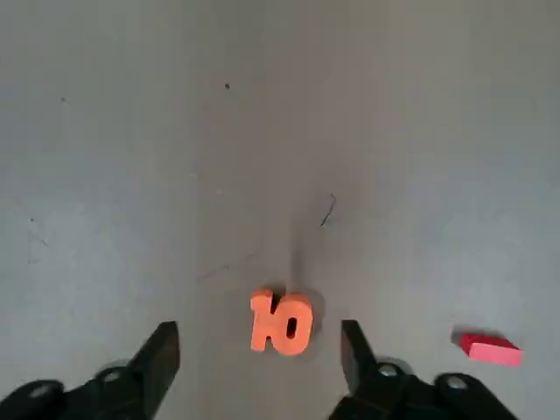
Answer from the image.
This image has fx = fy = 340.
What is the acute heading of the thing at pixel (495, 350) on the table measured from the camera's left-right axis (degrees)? about 7 degrees
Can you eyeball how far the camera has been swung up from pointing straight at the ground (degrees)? about 8 degrees
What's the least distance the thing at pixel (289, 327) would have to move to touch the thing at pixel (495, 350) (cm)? about 10cm
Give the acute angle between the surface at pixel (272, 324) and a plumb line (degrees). about 87 degrees
